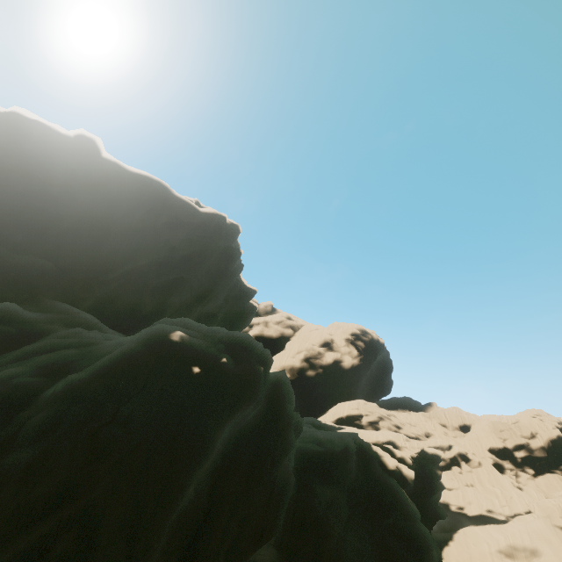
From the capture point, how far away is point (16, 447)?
8977 millimetres

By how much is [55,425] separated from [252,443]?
9.52 meters

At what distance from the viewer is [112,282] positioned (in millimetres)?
26797

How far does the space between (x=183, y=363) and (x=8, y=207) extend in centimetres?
2294

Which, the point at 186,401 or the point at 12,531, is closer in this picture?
the point at 12,531

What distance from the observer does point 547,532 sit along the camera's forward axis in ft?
113

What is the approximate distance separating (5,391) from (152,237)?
68.3 ft

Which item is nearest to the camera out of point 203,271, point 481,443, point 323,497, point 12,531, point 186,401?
point 12,531

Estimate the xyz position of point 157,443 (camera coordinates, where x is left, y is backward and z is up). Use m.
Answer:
(4.55, -10.36, -5.97)

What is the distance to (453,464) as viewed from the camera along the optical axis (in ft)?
166

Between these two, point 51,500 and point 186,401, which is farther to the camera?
point 186,401

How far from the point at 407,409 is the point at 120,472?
78883mm

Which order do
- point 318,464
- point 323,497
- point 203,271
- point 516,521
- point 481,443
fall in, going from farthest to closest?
point 481,443
point 516,521
point 203,271
point 318,464
point 323,497

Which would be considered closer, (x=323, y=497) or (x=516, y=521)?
(x=323, y=497)

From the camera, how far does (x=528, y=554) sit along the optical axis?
33.7m

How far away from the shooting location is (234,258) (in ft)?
131

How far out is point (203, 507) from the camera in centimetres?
1307

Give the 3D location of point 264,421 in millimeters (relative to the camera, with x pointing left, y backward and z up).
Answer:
(958, -16562, -8307)

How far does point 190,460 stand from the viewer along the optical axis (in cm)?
1136

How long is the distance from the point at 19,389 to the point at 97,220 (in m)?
21.4

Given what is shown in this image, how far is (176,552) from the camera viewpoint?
38.8ft

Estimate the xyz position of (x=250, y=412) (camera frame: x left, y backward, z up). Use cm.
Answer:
(169, -1563, -730)

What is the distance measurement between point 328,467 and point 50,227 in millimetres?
30782
